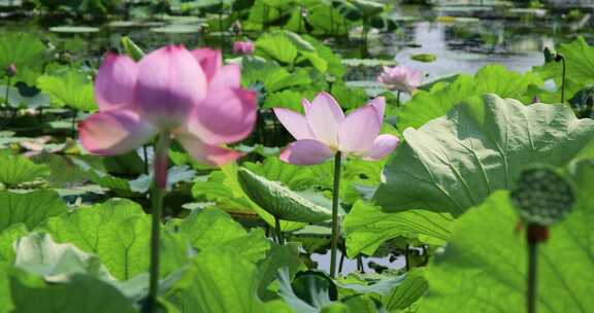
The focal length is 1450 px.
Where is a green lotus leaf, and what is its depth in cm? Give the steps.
Location: (465, 91)
Edges: (398, 113), (535, 74)
Size in the image = sqrt((535 - 398)**2 + (113 - 74)**2) = 142 px
True size ~ 38.5 cm
Distance from the camera = focal length * true size / size in the image = 1450 * 38.5 / 142 = 393.1 cm
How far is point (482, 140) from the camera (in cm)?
265.2
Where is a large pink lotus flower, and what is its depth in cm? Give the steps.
Location: (169, 103)
Edges: (78, 126), (254, 103)
Size in the image = sqrt((254 - 78)**2 + (126 - 103)**2) = 177 px
True size ~ 21.4 cm
Distance from the camera = focal length * true size / size in the image = 1450 * 21.4 / 177 = 175.3 cm
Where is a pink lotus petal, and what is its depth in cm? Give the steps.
Location: (169, 85)
Edges: (161, 129), (177, 46)
Size in the image = sqrt((177 - 161)**2 + (129 - 46)**2) = 85 px
True size ~ 10.2 cm
Distance from the camera = focal length * true size / size in the image = 1450 * 10.2 / 85 = 174.0 cm
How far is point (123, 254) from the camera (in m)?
2.154
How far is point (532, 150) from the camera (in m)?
2.633
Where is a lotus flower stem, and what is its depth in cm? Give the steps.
Location: (335, 214)
Edges: (332, 277), (338, 151)
Size in the image = sqrt((338 - 332)**2 + (277 - 151)**2) = 126 px
True size ~ 23.2 cm
Distance from the camera = focal length * true size / size in the image = 1450 * 23.2 / 126 = 267.0 cm
